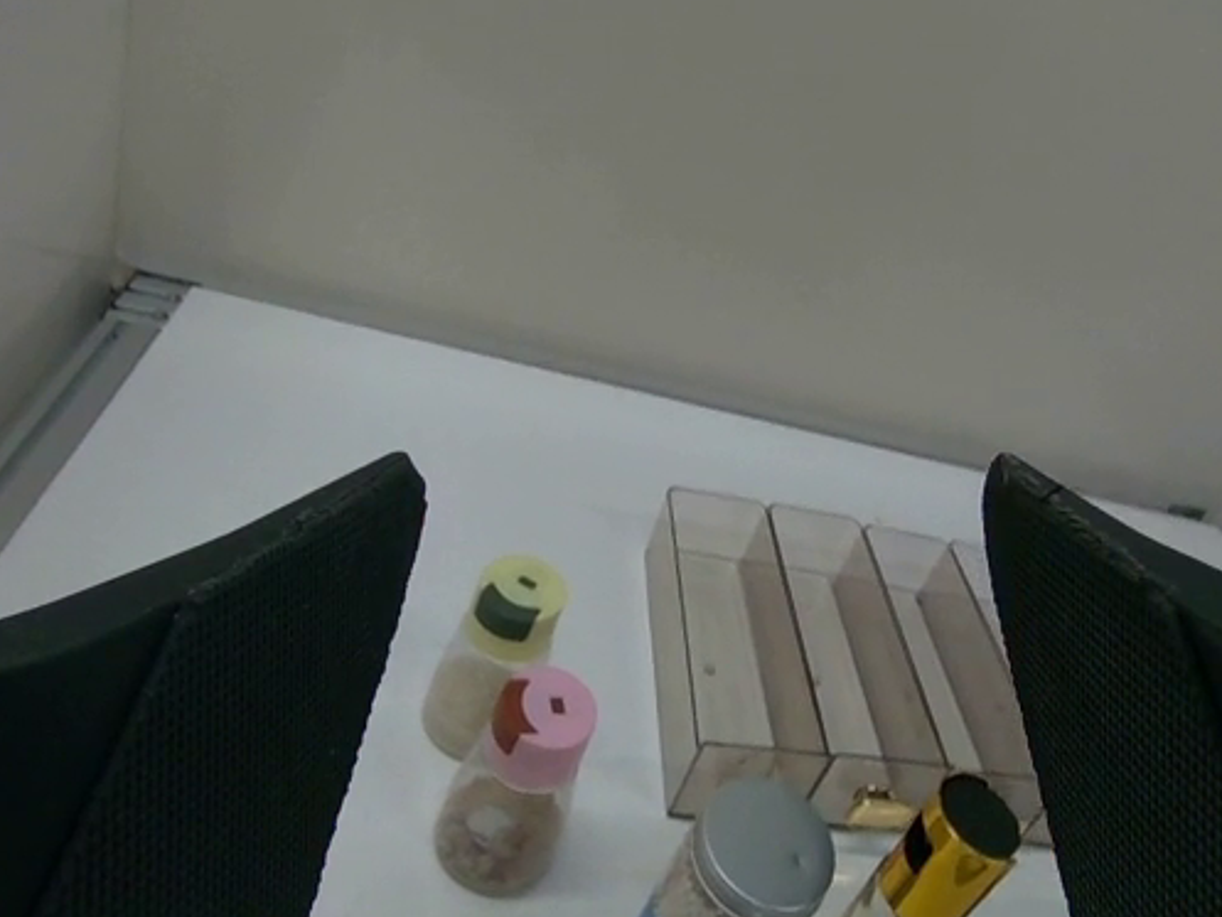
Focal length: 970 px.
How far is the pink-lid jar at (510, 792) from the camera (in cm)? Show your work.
Actual size: about 11.7 cm
Edges: (478, 890), (553, 666)
Apparent size = sqrt((553 - 478)^2 + (890 - 666)^2) = 236 px
Depth = focal length * actual size / apparent size = 970 * 11.7 / 236 = 48.1 cm
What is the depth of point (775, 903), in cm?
36.3
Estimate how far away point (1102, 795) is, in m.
0.10
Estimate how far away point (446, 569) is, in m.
0.64
